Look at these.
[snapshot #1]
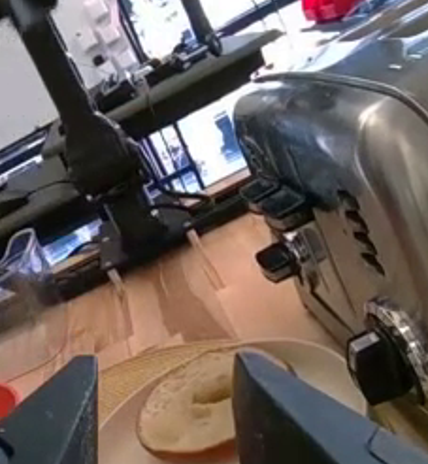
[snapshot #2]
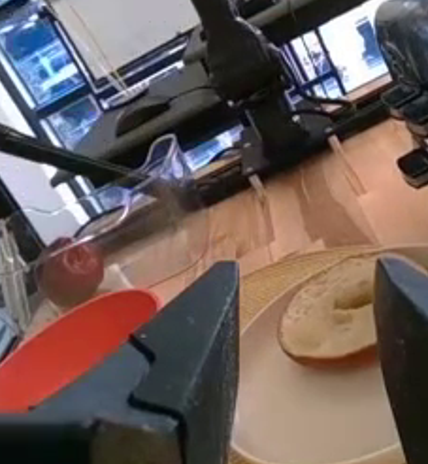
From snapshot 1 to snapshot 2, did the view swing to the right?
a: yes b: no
b
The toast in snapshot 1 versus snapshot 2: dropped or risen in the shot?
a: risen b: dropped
b
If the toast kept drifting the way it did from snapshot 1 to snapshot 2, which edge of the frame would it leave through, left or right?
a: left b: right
b
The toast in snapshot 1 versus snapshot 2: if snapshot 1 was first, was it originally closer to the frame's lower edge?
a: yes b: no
a
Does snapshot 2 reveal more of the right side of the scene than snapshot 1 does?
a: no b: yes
a
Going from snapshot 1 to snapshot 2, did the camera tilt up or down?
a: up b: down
b
